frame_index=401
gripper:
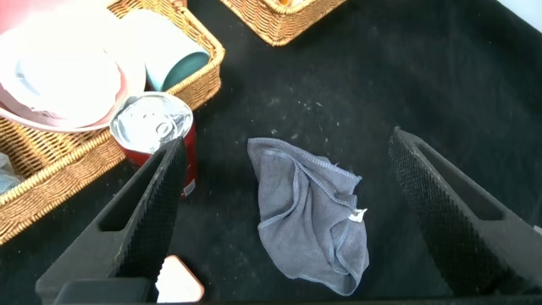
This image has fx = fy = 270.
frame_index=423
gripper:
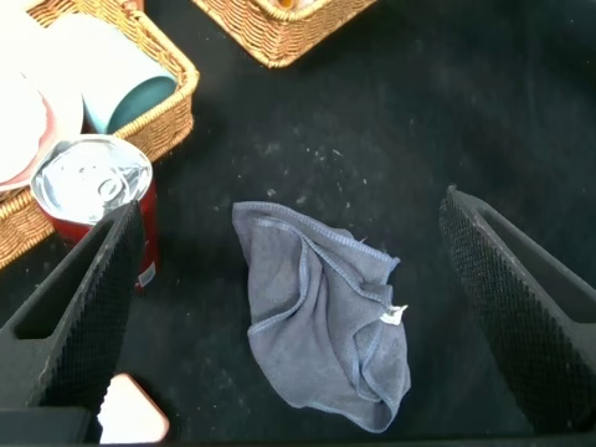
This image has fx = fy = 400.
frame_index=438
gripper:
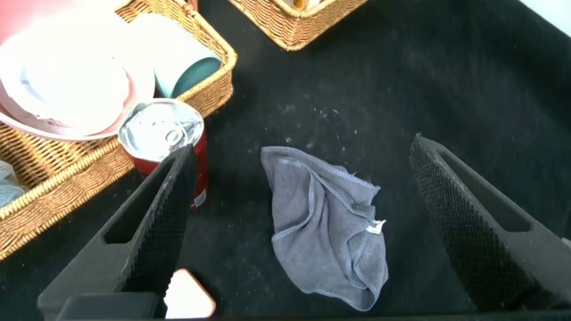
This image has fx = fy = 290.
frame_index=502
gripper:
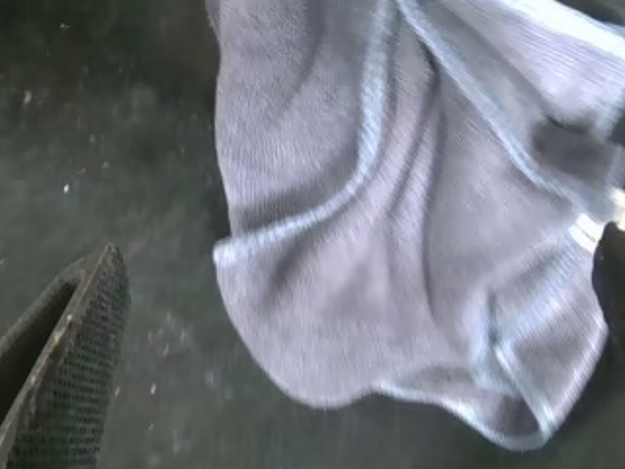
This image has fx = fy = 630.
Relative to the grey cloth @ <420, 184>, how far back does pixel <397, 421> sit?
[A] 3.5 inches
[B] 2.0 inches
B
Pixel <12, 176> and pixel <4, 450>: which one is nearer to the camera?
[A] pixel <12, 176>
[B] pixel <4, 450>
B
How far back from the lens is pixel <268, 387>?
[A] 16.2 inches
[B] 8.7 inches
B
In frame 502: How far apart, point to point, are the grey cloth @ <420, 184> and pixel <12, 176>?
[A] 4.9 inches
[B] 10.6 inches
A
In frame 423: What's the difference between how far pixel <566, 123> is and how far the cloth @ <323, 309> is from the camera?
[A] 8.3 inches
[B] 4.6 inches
A
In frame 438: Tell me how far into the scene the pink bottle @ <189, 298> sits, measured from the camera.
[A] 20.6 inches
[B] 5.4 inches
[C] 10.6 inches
C
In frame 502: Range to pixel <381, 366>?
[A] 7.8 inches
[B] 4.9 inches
A
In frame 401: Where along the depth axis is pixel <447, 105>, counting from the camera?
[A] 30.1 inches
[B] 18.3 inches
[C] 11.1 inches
B
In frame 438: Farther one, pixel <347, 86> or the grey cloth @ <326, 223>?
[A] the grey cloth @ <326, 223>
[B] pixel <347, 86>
B
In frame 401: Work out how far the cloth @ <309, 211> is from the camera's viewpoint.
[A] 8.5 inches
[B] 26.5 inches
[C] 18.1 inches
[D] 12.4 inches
D
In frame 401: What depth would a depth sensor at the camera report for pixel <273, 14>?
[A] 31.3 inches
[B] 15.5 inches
B
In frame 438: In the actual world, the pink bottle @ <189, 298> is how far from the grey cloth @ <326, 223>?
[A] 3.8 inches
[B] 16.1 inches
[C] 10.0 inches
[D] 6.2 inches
D
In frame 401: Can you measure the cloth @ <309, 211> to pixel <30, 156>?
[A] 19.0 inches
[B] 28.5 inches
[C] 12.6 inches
C
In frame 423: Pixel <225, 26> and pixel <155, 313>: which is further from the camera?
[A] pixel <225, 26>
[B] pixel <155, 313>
A
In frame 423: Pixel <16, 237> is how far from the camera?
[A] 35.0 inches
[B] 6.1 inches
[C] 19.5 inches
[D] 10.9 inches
D
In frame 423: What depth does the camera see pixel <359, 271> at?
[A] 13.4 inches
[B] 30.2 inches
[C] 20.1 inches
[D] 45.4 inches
A
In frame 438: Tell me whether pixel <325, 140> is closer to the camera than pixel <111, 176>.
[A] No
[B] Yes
A
